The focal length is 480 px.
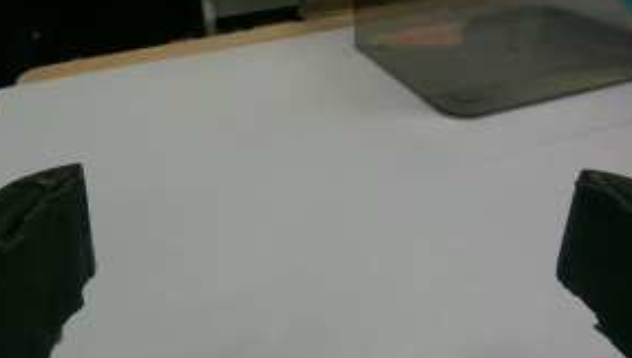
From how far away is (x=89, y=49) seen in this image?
1.66 meters

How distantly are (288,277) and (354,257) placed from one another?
3.2 centimetres

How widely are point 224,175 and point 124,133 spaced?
9.4 cm

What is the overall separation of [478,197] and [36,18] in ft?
5.90

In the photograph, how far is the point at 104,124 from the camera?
13.17 inches

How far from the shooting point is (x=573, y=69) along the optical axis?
1.079 feet

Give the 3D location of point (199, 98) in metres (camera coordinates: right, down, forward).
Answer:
(-0.089, -0.062, 0.361)

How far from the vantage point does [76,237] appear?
7.8 cm

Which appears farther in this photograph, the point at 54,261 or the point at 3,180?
the point at 3,180

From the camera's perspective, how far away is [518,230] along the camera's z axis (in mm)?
236

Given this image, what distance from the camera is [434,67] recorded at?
1.051 ft

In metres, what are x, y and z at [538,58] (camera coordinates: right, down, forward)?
(0.140, -0.077, 0.312)

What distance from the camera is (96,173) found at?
0.938ft

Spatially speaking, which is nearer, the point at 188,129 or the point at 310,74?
the point at 188,129

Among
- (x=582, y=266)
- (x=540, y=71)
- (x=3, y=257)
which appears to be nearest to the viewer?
(x=3, y=257)

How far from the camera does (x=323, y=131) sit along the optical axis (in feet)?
1.04

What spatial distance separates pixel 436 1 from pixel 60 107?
285 millimetres
